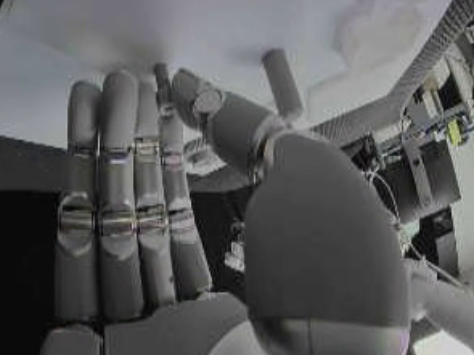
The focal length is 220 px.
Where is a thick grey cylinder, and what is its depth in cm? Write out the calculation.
Position in the image: (285, 92)
Endpoints: (272, 50), (294, 118)
Size in the image = √((294 − 272)² + (118 − 50)²) = 71 px
Real size ≈ 4.1 cm
Depth = focal length × real size ÷ size in the image = 220 × 4.1 ÷ 71 = 12.7 cm
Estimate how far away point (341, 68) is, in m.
0.19
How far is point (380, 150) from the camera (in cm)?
102.3
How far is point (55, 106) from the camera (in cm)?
12.6
